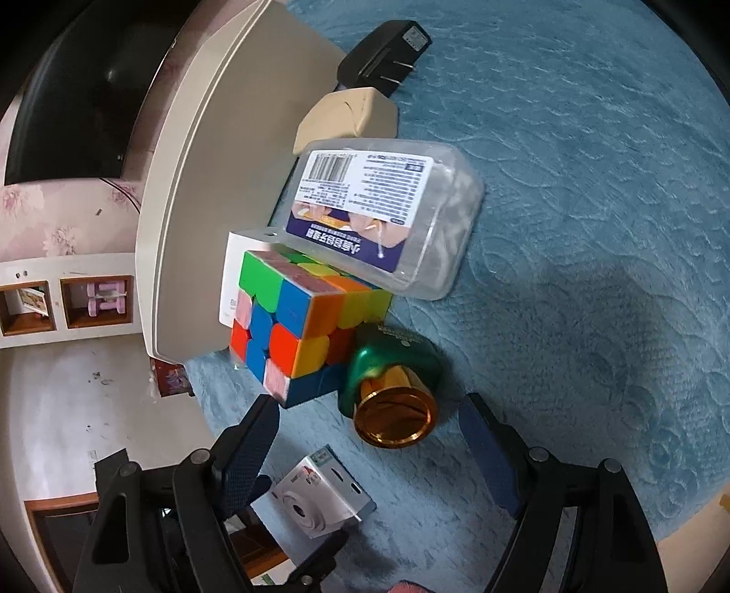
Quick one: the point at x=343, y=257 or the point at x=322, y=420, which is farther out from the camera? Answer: point at x=322, y=420
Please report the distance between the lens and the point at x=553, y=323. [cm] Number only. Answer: 10.3
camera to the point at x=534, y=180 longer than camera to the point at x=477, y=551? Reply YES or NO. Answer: NO.
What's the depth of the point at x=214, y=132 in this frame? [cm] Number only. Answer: 11.3
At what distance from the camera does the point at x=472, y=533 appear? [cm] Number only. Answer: 12.9
